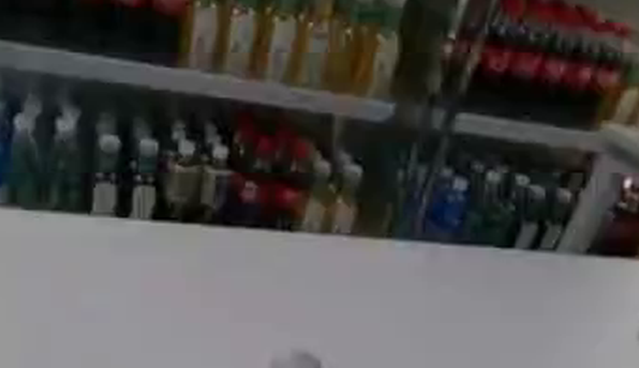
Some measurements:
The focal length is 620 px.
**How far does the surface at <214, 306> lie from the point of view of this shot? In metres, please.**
0.355m.

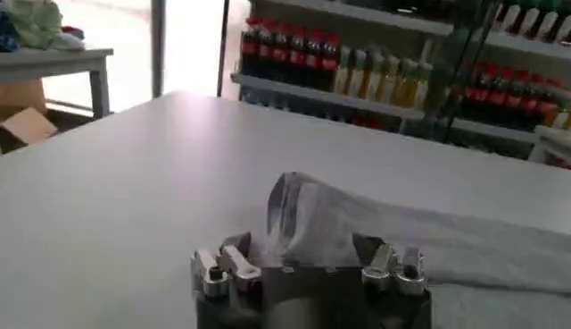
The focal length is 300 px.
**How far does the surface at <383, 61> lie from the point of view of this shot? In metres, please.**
1.290m.

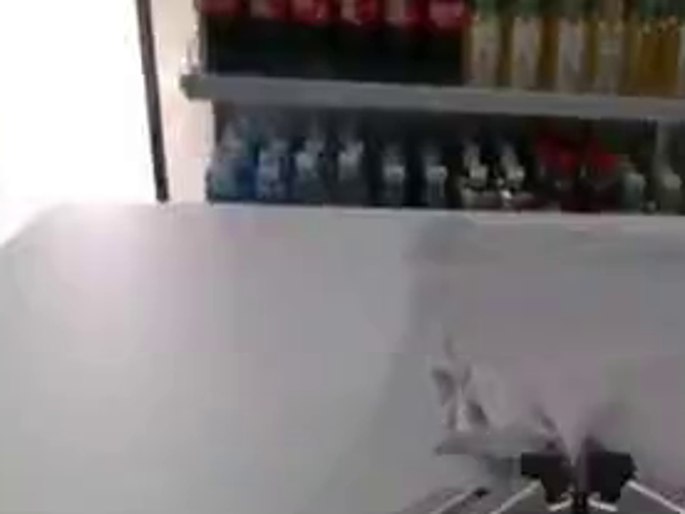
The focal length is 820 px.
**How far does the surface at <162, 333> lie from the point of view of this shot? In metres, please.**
0.514m.

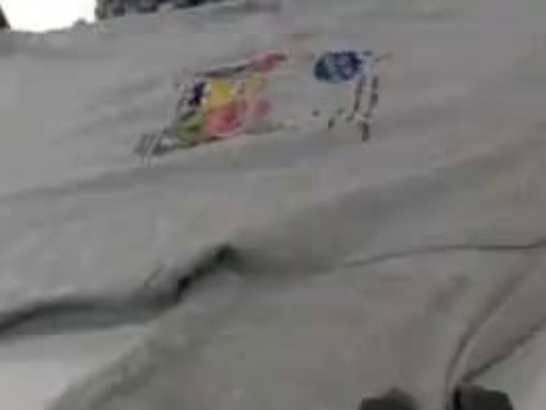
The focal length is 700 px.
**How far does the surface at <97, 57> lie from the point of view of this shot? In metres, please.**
0.575m.

